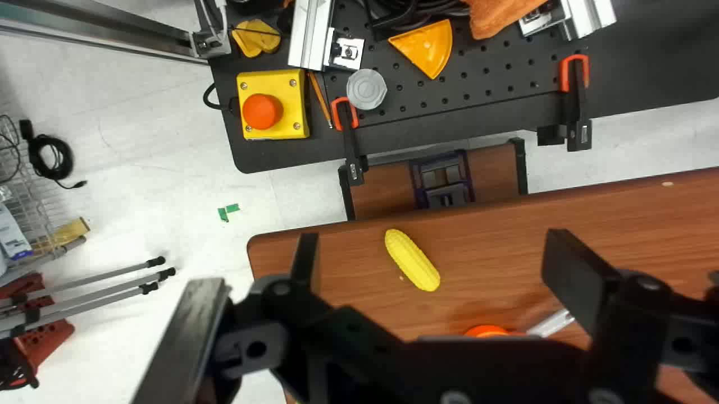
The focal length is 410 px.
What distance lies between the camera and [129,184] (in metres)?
1.377

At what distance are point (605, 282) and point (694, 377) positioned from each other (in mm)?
33

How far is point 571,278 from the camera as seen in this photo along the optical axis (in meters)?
0.141

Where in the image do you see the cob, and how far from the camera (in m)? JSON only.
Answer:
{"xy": [412, 259], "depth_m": 0.485}

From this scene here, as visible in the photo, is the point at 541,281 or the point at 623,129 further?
the point at 623,129

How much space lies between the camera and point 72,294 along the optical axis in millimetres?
1494

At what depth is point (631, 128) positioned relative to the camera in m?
1.169

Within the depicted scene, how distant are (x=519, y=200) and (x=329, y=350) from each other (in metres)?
0.465

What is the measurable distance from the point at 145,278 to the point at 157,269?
55 mm

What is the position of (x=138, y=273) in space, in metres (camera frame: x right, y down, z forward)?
(-0.789, 0.247, 1.457)

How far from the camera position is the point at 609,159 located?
1.195 m

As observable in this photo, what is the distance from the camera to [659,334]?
91 millimetres

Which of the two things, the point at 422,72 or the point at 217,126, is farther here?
the point at 217,126

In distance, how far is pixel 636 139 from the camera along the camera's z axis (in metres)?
1.174

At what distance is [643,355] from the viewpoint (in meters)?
0.085

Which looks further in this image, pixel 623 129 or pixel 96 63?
pixel 96 63

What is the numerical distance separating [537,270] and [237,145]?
424 mm

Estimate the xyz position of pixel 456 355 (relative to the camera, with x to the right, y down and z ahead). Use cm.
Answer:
(2.1, 3.3, 9.1)

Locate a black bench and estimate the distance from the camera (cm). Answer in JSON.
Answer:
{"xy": [449, 106], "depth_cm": 51.6}
